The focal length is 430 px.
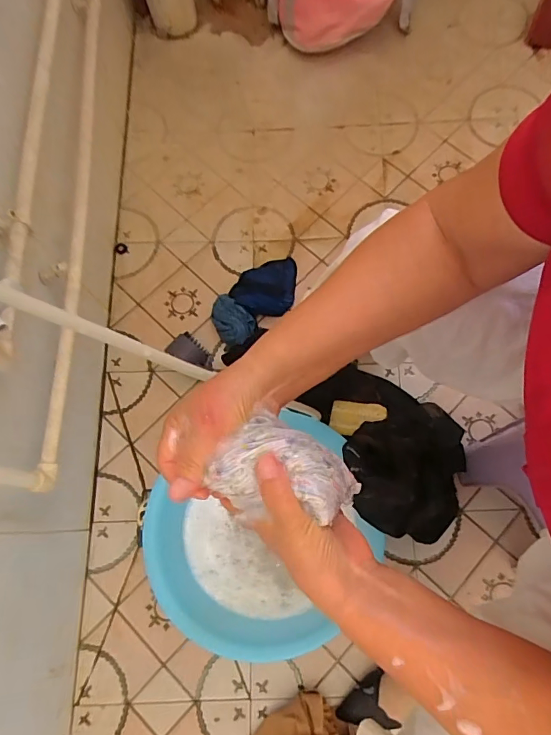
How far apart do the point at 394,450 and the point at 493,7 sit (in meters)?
1.138

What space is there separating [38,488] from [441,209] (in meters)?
0.580

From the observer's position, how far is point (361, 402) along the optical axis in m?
0.797

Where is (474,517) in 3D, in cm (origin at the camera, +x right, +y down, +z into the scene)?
(36.7, 27.8, 73.5)

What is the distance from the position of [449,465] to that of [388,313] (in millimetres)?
472

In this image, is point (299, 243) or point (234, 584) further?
point (299, 243)

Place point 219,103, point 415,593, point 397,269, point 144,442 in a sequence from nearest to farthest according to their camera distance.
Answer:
point 415,593 < point 397,269 < point 144,442 < point 219,103

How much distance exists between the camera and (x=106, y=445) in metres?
0.858

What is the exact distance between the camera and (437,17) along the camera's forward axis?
110.4 centimetres

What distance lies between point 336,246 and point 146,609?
2.625 ft

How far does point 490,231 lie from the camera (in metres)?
0.304

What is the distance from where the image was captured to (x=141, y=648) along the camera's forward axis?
0.728 m

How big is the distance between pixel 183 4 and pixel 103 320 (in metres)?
0.734

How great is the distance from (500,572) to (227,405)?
25.66 inches

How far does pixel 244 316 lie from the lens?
0.884 meters

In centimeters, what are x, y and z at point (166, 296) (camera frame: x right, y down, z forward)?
(-21.8, -13.6, 95.1)

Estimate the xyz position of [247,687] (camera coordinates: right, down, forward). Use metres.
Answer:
(-0.045, 0.544, 0.686)

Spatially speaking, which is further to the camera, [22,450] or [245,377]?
[22,450]

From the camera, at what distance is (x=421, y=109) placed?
1062 millimetres

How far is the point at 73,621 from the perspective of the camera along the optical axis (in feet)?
2.344

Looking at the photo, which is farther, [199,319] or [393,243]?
[199,319]

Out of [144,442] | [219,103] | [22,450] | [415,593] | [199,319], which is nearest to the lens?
[415,593]

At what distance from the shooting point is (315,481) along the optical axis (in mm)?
303
